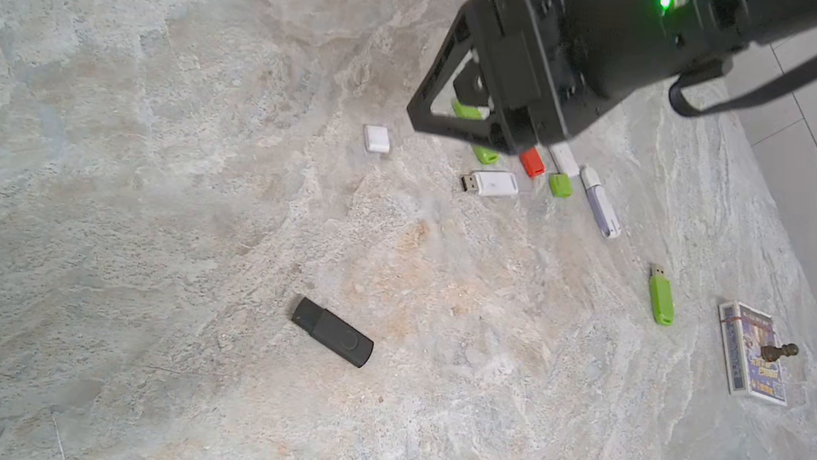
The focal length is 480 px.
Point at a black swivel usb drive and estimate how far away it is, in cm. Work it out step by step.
Location: (333, 331)
Edge pixels: (295, 306), (369, 357)
Apparent size = sqrt((369 - 295)^2 + (357 - 306)^2) = 90 px
Physical size ≈ 5.4 cm
Distance from the camera = focal length * physical size / apparent size = 480 * 5.4 / 90 = 28.8 cm
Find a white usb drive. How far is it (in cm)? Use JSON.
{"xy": [492, 185], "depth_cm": 39.2}
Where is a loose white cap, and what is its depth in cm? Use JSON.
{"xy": [376, 139], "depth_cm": 35.5}
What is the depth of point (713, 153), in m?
0.587
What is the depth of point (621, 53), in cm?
19.5
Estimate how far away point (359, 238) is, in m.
0.327
